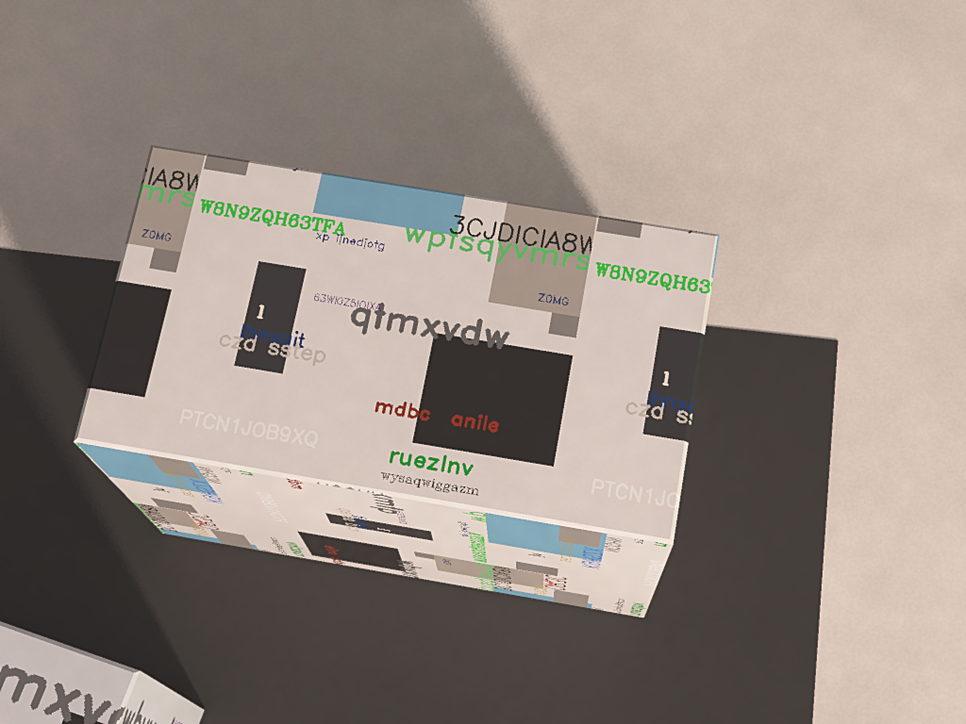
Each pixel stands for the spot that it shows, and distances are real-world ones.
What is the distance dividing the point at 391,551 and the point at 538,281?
81 mm

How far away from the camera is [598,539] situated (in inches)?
13.44

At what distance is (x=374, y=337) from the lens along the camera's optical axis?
1.139 feet

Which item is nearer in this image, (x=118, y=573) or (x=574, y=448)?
(x=574, y=448)

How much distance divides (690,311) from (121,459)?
12.0cm

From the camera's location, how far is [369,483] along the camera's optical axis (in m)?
0.34

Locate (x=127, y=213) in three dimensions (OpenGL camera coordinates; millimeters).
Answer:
(-94, 39, -454)

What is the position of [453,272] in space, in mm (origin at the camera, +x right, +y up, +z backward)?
(-6, 18, -351)

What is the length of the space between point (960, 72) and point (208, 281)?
8.76 inches

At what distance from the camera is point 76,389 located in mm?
439

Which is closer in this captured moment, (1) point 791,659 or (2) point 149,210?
(2) point 149,210

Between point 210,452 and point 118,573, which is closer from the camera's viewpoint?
point 210,452

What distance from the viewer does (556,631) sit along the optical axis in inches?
16.45

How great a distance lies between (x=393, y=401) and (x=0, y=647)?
0.09m

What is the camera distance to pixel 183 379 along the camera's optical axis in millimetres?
345

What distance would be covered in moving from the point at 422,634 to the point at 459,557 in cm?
4.0

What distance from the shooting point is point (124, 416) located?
343 millimetres

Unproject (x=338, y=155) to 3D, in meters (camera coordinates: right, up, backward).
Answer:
(-0.039, 0.055, -0.458)

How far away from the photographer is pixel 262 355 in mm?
347

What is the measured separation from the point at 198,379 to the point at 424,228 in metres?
0.06

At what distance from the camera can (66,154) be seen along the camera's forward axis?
460 millimetres
